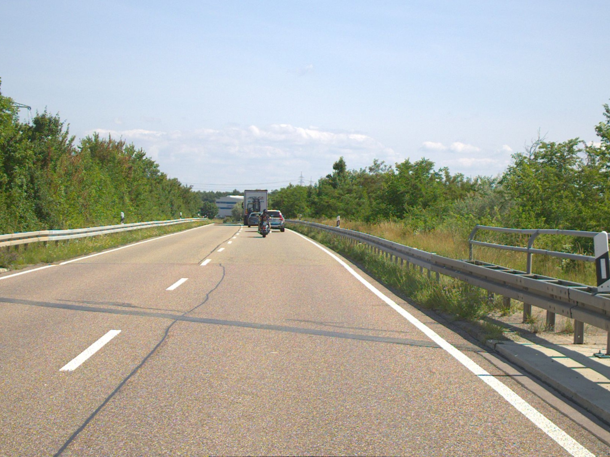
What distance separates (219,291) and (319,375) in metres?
12.4

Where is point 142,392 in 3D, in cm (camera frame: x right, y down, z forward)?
(-135, 135, 1081)

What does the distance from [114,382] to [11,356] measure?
8.22ft

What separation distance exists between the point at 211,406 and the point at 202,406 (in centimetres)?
10

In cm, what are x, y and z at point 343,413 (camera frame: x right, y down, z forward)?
(29, 138, 981)

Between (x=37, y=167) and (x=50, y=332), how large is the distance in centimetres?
3871

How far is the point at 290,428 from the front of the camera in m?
9.13

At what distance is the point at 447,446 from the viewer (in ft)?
28.1

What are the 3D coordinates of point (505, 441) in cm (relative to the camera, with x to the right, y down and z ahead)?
(133, 141, 868)

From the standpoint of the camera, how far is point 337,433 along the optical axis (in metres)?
8.90

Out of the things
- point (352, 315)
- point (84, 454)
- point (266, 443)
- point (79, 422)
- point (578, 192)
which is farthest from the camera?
point (578, 192)

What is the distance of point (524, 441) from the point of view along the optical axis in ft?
28.6

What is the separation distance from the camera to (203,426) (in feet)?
29.8

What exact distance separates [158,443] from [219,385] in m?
2.73

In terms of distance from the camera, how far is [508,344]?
14386 mm

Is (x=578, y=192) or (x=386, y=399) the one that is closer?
(x=386, y=399)

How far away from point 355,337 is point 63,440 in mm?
7685

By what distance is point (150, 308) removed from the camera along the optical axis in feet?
65.7

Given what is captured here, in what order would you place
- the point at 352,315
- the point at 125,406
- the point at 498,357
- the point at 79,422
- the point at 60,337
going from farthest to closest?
the point at 352,315 → the point at 60,337 → the point at 498,357 → the point at 125,406 → the point at 79,422

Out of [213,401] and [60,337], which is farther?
[60,337]

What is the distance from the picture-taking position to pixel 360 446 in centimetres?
840

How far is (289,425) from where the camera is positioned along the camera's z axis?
929cm

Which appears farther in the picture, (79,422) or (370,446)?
(79,422)
